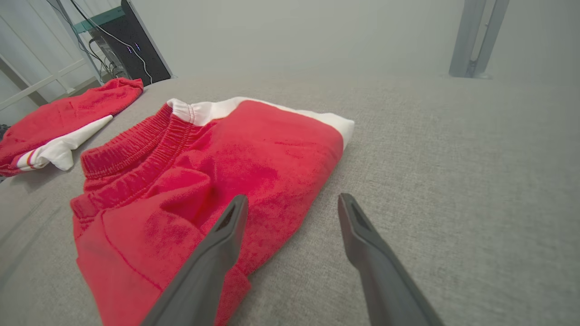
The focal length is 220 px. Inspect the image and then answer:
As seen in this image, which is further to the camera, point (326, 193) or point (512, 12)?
point (512, 12)

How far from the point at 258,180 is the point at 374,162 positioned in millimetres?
85

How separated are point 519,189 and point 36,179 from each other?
0.485 m

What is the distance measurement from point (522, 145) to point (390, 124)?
0.282 feet

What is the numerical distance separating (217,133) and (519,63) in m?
0.581

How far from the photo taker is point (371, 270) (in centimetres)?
7.1

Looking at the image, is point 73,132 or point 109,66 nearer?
point 73,132

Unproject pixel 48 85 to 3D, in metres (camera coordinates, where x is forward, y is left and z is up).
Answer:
(1.789, 2.026, 0.815)

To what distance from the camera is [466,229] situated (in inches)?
4.36

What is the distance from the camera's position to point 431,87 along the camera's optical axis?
22.5 cm

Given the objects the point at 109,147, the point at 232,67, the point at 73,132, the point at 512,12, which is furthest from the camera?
the point at 232,67

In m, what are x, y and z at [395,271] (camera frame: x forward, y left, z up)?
(0.067, -0.032, -0.027)

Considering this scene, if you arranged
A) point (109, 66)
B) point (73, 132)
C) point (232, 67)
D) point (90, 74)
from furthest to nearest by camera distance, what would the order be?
point (90, 74) > point (109, 66) > point (232, 67) > point (73, 132)

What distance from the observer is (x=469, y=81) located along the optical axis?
222 mm

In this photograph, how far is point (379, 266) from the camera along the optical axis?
2.77 inches

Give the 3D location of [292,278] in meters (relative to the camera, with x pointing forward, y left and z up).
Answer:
(0.115, -0.001, -0.049)

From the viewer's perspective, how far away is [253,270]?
0.122 metres

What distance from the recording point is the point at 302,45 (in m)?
0.579

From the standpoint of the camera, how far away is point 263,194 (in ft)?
0.379

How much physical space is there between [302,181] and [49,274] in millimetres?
208

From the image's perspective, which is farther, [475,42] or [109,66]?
[109,66]

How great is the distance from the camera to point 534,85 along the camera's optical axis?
0.196 meters

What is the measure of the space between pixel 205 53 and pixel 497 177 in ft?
2.860
